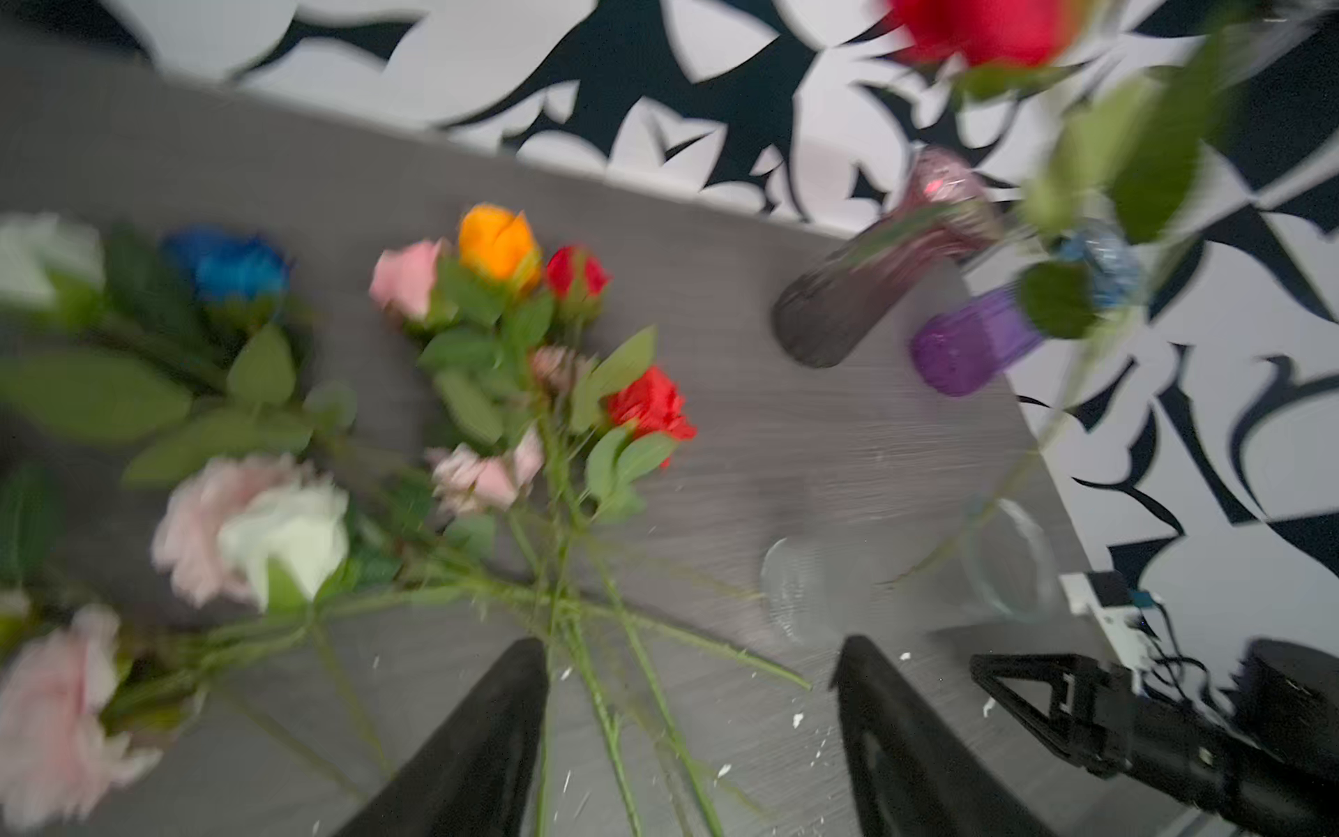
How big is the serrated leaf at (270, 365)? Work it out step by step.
Real span ≈ 4.4 cm
Endpoints: (248, 401), (286, 340)
Apparent span = √((286 − 248)² + (401 − 340)²) = 72 px
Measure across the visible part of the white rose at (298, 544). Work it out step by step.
Real span ≈ 5.9 cm
Endpoints: (259, 494), (325, 579)
Apparent span = √((325 − 259)² + (579 − 494)²) = 108 px
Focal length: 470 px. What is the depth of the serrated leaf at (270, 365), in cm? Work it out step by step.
Depth = focal length × real span / apparent span = 470 × 4.4 / 72 = 28.7 cm
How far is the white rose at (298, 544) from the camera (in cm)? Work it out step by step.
Depth = focal length × real span / apparent span = 470 × 5.9 / 108 = 25.7 cm
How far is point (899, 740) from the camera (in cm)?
6.8
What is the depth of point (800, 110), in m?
0.544
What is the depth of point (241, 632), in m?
0.266
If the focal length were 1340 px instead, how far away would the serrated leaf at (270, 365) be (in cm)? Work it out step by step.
Depth = focal length × real span / apparent span = 1340 × 4.4 / 72 = 81.9 cm
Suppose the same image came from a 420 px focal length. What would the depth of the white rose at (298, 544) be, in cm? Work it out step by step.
Depth = focal length × real span / apparent span = 420 × 5.9 / 108 = 22.9 cm
